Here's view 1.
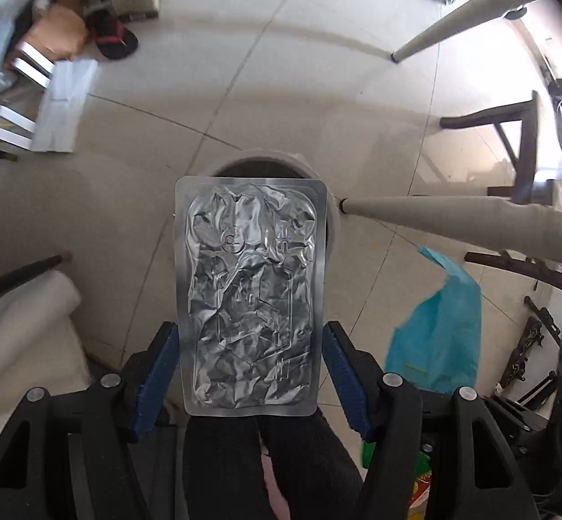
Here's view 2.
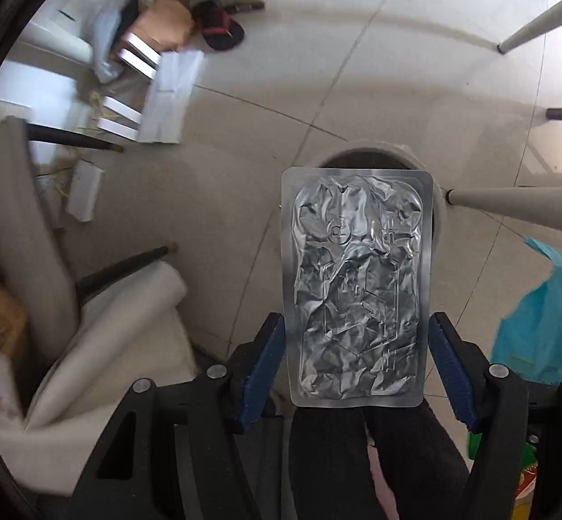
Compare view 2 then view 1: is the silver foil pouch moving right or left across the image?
left
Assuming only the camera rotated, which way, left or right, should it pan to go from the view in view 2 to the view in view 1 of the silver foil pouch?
right
